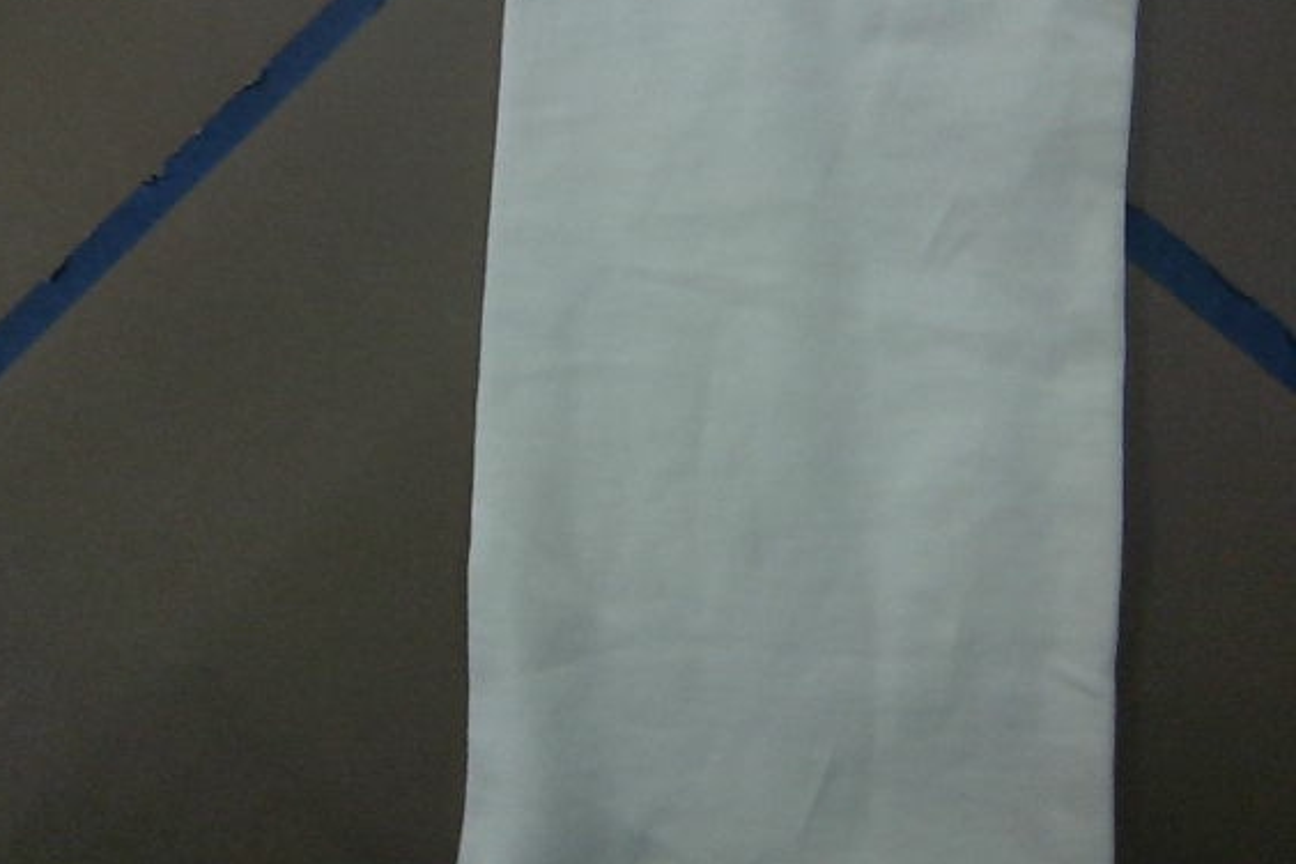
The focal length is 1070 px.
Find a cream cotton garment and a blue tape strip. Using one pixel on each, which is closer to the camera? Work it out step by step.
Cream cotton garment: at (798, 463), depth ≈ 21.2 cm
Blue tape strip: at (318, 40), depth ≈ 24.8 cm
Compare the depths: 21.2 < 24.8
Closer to the camera: cream cotton garment
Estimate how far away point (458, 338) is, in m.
0.23
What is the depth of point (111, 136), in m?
0.25
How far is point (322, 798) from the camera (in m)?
0.22
